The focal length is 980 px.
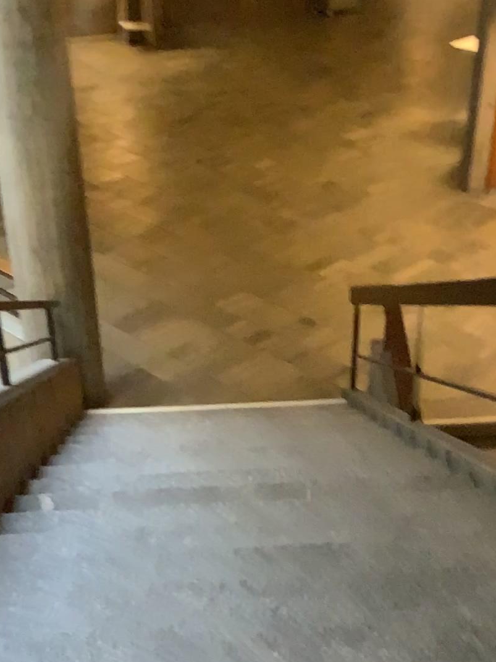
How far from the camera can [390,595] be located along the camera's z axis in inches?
101

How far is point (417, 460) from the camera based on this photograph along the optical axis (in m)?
4.31

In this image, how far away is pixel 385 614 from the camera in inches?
95.6

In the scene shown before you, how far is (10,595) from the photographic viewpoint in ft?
8.85

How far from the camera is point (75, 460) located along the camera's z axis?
444 centimetres

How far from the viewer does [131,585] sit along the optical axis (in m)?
2.77

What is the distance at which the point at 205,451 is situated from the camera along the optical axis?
14.8 feet

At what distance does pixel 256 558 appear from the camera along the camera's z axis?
3016 millimetres

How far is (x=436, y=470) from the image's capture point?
4149 millimetres
